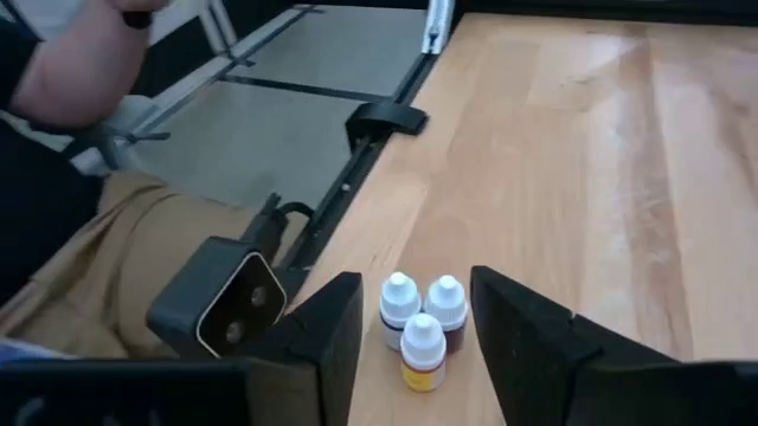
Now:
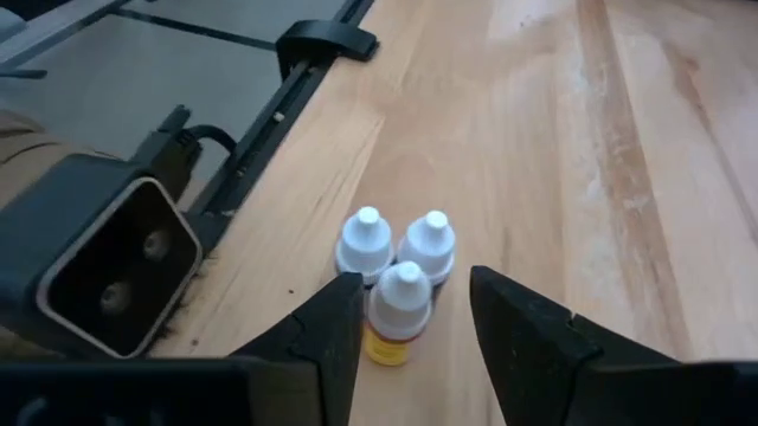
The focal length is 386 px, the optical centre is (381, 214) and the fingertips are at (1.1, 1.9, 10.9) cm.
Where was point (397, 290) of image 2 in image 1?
[419, 332]
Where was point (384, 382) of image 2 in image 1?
[415, 405]
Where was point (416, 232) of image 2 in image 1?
[435, 290]
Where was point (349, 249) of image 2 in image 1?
[387, 301]
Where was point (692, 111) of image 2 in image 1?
[735, 162]
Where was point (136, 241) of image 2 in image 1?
[247, 294]
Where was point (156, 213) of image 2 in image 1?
[259, 275]
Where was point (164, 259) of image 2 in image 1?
[263, 306]
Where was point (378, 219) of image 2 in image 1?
[406, 281]
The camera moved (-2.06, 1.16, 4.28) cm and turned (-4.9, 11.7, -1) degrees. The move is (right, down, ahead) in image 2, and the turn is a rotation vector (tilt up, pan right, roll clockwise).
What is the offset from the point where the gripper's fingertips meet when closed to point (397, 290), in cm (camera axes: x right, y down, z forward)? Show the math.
In image 1: (419, 332)
Lens distortion: small
Corrected for the turn = (419, 332) rotated by (4.9, -11.7, 1) degrees = (338, 297)
Disparity in x = 338 - 397 = -59 px
Pixels from centre = 338 - 381 = -43 px
Depth = (focal length × move right - pixels from centre × move ahead) / disparity = (386 × (-2.06) - (-43) × 4.28) / (-59) = (-795.16 - (-184.04)) / (-59) = -611.12 / (-59) = 10.4 cm
Right of the camera = (x - centre x) × depth / focal length = (397 - 381) × 10.4 / 386 = 0.4 cm
Down from the camera = (y - centre y) × depth / focal length = (290 - 214) × 10.4 / 386 = 2.0 cm
Offset = (right, down, depth) - fingertips = (0.4, 2.0, 10.4) - (1.1, 1.9, 10.9) = (-0.7, 0.1, -0.5) cm
If I closed now, would that point be between the fingertips? yes
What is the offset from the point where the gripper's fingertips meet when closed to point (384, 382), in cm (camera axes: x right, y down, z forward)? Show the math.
In image 1: (415, 405)
Lens distortion: small
Corrected for the turn = (415, 405) rotated by (4.9, -11.7, 1) degrees = (333, 366)
Disparity in x = 333 - 384 = -51 px
Pixels from centre = 333 - 381 = -48 px
Depth = (focal length × move right - pixels from centre × move ahead) / disparity = (386 × (-2.06) - (-48) × 4.28) / (-51) = (-795.16 - (-205.44)) / (-51) = -589.72 / (-51) = 11.6 cm
Right of the camera = (x - centre x) × depth / focal length = (384 - 381) × 11.6 / 386 = 0.1 cm
Down from the camera = (y - centre y) × depth / focal length = (382 - 214) × 11.6 / 386 = 5.0 cm
Offset = (right, down, depth) - fingertips = (0.1, 5.0, 11.6) - (1.1, 1.9, 10.9) = (-1.0, 3.1, 0.7) cm
If I closed now, would that point be between the fingertips? no
